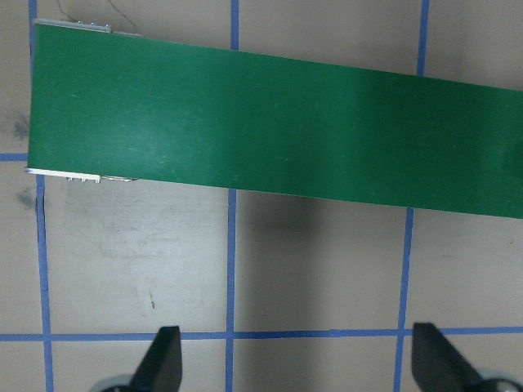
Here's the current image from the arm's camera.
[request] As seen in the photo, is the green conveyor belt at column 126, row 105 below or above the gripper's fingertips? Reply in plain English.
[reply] The green conveyor belt at column 126, row 105 appears above the gripper's fingertips in the photo.
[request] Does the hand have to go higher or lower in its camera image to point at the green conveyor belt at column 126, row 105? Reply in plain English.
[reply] Move the hand up.
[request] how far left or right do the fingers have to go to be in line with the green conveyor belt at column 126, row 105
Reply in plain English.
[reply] I'd say 16.1 centimeters left.
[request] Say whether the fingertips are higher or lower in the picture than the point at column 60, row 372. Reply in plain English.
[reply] In the picture, the fingertips appear higher than the point at column 60, row 372.
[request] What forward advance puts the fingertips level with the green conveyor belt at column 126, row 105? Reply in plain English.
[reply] 26.1 centimeters.
